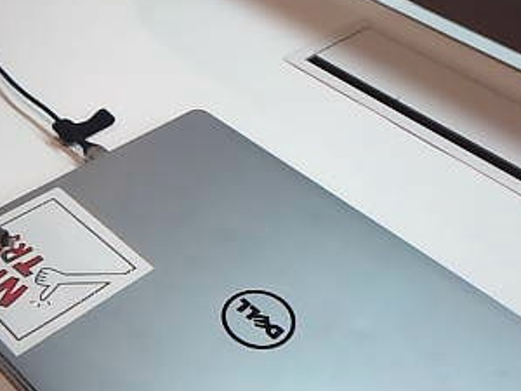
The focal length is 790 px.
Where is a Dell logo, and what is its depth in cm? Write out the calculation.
Position in the image: (257, 318)
Endpoints: (221, 319), (294, 319)
Apparent span = 294 − 221 = 73 px
Real span ≈ 4.0 cm
Distance = focal length × real span / apparent span = 790 × 4.0 / 73 = 43.3 cm
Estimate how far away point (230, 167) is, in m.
0.520
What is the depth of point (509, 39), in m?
0.678
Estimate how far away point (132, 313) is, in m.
0.419
